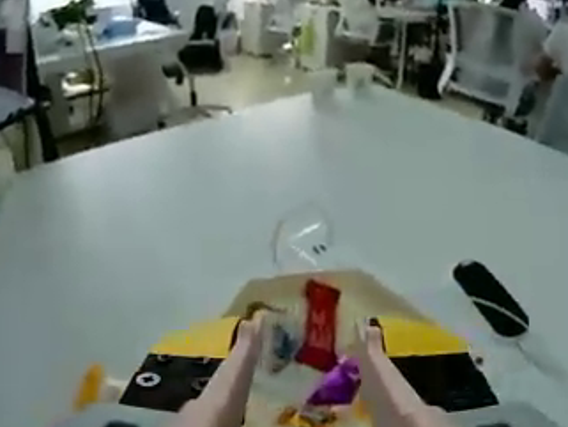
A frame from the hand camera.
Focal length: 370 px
What's the distance from my viewpoint to the surface at column 338, row 238 (centimeters)? Leave out the unit.
48.5
Can you see whether the surface at column 397, row 328 or the surface at column 287, row 208 is farther from the camera?
surface at column 287, row 208
What's the range from the camera to the surface at column 558, row 408 (centimeters)? Leave out the unit.
31.9
Is the surface at column 298, row 202 at less than 90 centimetres from the camera? Answer yes or no.
yes
What's the camera depth reading for the surface at column 505, row 261 (centimeters)? Leave out the unit.
49.0
Can you measure the surface at column 558, row 408 to the surface at column 50, row 176 (centimeters)? Leave out the unit.
73.3
